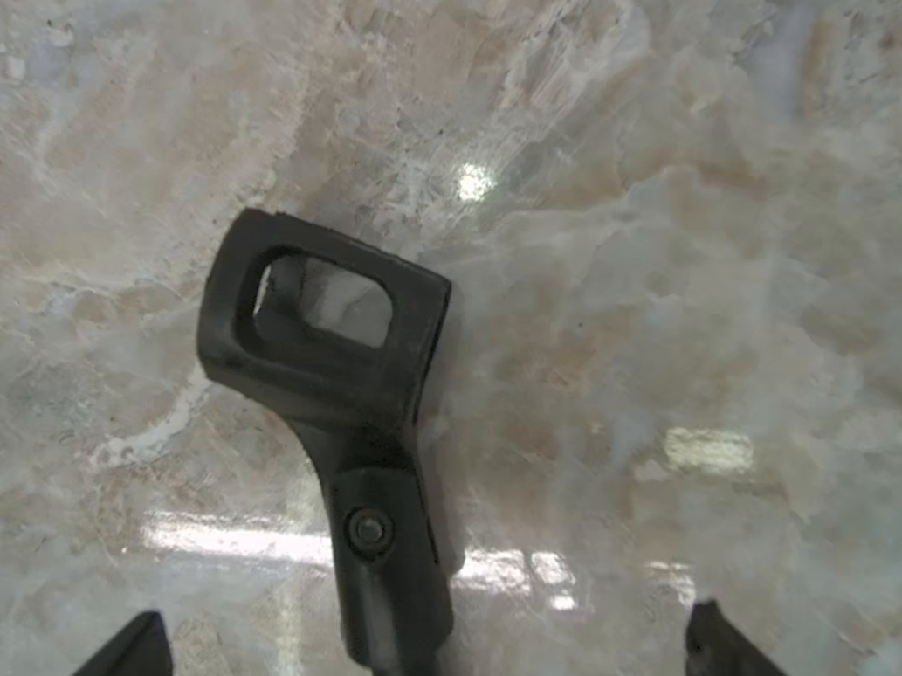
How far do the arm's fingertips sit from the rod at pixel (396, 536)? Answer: I'd put it at 34 mm.
